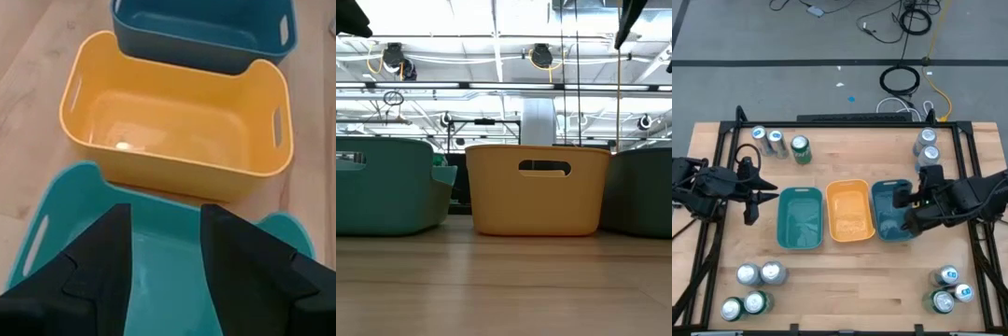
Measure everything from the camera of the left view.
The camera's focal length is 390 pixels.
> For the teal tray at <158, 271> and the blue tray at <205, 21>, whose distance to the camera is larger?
the blue tray
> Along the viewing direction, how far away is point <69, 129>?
352 mm
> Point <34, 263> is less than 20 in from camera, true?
yes
